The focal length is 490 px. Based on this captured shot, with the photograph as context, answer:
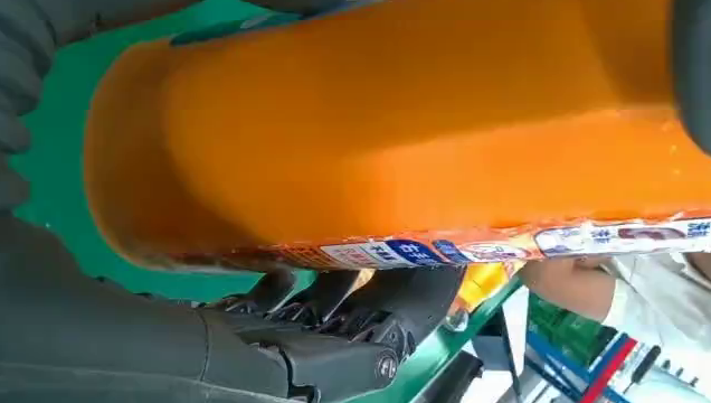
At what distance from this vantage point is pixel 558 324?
2.673m

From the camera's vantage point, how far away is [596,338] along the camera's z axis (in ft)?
8.498

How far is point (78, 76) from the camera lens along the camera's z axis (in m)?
0.226

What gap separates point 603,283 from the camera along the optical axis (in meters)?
0.811

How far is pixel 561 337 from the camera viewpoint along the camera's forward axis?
8.699 feet

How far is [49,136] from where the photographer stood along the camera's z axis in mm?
231

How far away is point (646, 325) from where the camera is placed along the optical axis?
815 mm

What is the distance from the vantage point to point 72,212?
0.255m

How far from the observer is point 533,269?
2.625 feet
